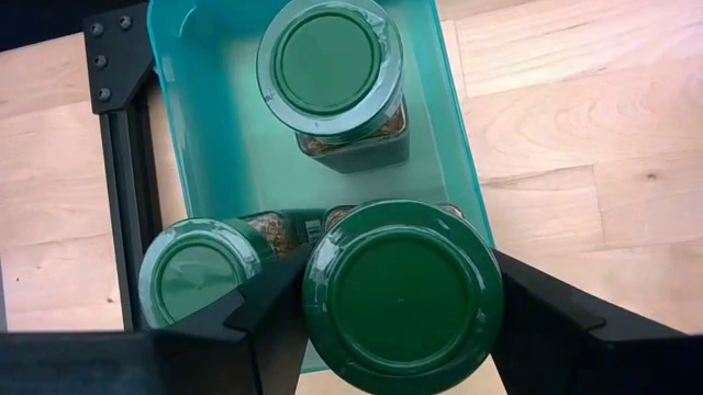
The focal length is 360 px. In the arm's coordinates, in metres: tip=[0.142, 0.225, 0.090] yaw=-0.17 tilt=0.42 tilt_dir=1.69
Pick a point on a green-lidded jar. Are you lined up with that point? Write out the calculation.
Green-lidded jar: at (403, 285)
Going straight down, the gripper lands at: (387, 262)
Offset right in the picture ≈ 0.005 m
Offset up in the picture ≈ -0.001 m
Picture right, in the arm's axes = (cos(yaw), sin(yaw)) = (cos(-0.17), sin(-0.17)) = (0.986, -0.169)
Picture up, in the arm's axes = (-sin(yaw), cos(yaw)) = (0.169, 0.986)
Move = offset right · picture right + offset up · picture up = 0.005 · (0.986, -0.169) + (-0.001) · (0.169, 0.986) = (0.005, -0.002) m
Goal = tip + move = (0.142, 0.225) + (0.005, -0.002) = (0.147, 0.223) m
Length of the move = √(0.005² + (-0.002)²) = 0.005 m
Lined up (within 0.02 m)? 0.005 < 0.02, so yes
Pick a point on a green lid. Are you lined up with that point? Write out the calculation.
Green lid: at (327, 47)
Going straight down, the gripper lands at: (387, 262)
Offset right in the picture ≈ -0.015 m
Offset up in the picture ≈ 0.062 m
Picture right, in the arm's axes = (cos(yaw), sin(yaw)) = (cos(-0.17), sin(-0.17)) = (0.986, -0.169)
Picture up, in the arm's axes = (-sin(yaw), cos(yaw)) = (0.169, 0.986)
Move = offset right · picture right + offset up · picture up = -0.015 · (0.986, -0.169) + 0.062 · (0.169, 0.986) = (-0.004, 0.064) m
Goal = tip + move = (0.142, 0.225) + (-0.004, 0.064) = (0.138, 0.289) m
Length of the move = √((-0.004)² + 0.064²) = 0.064 m
Lined up (within 0.02 m)? 0.064 ≥ 0.02, so no
